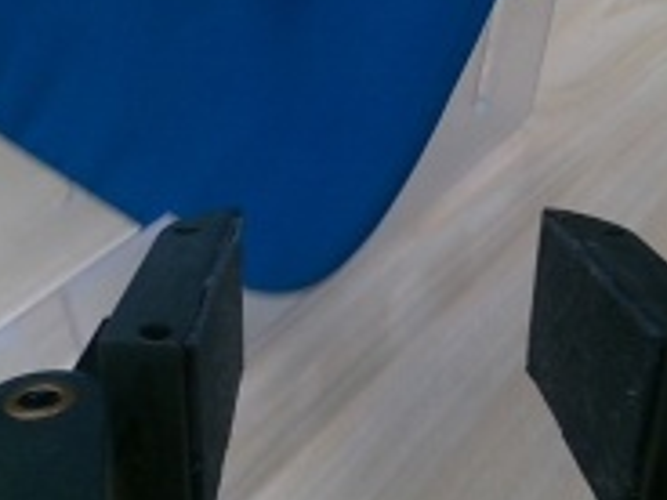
The actual distance between the point at (x=349, y=436) and the point at (x=168, y=338) is close to 13.8 cm.
Between the point at (x=552, y=269) and the point at (x=538, y=23), the one that lies farther from the camera is the point at (x=538, y=23).
The real-world distance between the point at (x=538, y=23) and the point at (x=375, y=237) is approximately 8.6 cm.
Comparing how far the point at (x=313, y=461) and the point at (x=168, y=338) are from the camera, the farther is the point at (x=313, y=461).
